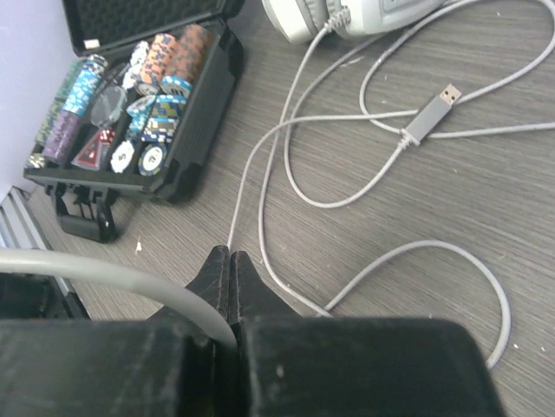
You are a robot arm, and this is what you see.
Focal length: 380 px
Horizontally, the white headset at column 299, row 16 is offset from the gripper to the right.
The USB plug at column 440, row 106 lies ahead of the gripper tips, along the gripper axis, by 15 cm.
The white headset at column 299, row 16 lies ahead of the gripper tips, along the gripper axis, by 24 cm.
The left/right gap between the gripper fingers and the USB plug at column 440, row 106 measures 15 cm to the right.
